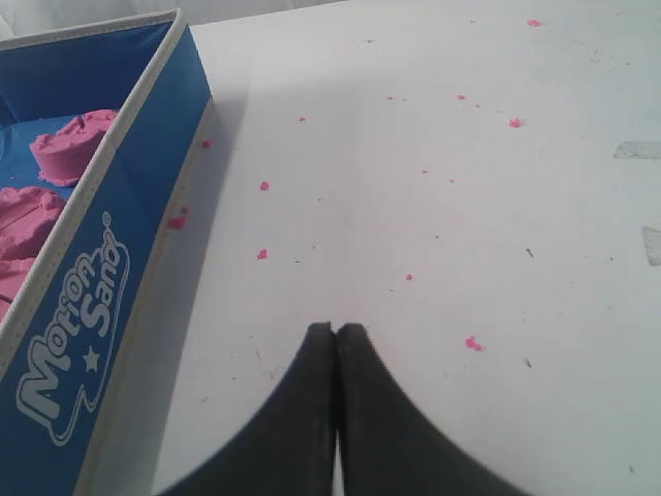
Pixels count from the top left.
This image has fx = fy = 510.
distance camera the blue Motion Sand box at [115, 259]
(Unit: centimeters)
28.5

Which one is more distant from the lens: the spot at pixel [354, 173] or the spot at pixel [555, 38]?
spot at pixel [555, 38]

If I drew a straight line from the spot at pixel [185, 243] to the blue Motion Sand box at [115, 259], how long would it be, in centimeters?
6.7

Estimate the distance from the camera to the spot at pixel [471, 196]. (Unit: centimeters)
33.7

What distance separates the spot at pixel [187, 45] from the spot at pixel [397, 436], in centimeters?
41.6

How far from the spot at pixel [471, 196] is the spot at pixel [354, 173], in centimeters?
8.7

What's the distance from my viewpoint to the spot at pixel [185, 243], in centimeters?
34.9

